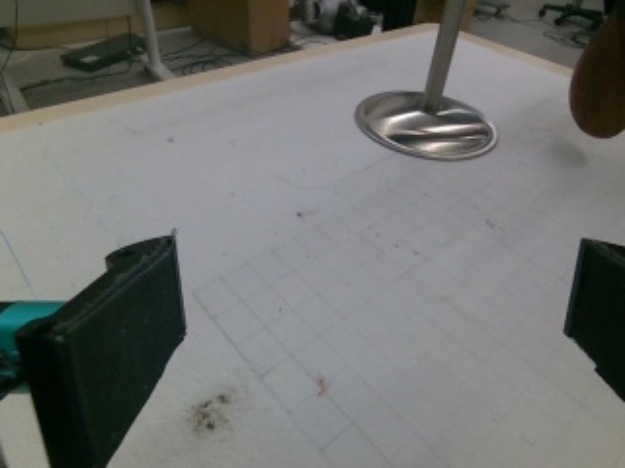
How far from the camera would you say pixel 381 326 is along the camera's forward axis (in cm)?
24.7

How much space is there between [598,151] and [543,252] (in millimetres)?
208

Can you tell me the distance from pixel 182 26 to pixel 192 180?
8.161 ft

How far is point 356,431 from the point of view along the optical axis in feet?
0.658

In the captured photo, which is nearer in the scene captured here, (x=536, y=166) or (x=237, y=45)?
(x=536, y=166)

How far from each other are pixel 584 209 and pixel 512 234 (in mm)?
87

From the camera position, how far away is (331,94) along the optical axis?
494 millimetres

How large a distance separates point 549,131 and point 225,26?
7.060 ft

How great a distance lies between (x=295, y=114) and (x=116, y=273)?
0.399m

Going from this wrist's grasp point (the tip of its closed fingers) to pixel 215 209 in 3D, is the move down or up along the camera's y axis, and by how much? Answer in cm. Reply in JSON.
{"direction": "up", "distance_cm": 2.6}

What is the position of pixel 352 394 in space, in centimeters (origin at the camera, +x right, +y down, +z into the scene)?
(2.1, 8.2, 21.4)

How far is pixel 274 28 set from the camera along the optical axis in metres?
2.220

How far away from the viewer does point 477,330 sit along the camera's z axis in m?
0.247

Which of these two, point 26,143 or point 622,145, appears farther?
point 622,145

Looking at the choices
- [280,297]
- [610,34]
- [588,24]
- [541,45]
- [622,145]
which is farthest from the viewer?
[588,24]

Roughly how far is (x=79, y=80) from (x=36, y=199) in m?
1.944

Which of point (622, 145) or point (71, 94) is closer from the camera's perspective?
point (622, 145)

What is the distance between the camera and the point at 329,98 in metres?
0.484

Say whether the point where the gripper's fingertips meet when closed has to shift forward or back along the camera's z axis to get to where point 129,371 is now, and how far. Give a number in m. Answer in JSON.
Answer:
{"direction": "back", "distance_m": 0.042}

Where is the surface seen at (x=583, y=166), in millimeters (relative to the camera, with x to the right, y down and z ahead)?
(266, -66, 402)

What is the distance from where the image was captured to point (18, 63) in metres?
2.043

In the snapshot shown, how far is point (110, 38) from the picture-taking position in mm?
2217

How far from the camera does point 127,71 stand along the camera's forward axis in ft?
6.687

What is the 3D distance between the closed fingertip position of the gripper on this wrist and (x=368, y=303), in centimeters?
15.3

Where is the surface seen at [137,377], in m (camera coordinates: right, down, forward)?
(-0.030, 0.024, 0.073)

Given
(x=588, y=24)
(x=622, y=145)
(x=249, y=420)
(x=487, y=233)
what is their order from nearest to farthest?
(x=249, y=420)
(x=487, y=233)
(x=622, y=145)
(x=588, y=24)

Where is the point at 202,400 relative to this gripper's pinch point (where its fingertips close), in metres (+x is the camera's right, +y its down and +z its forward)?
(-0.069, 0.074, 0.096)
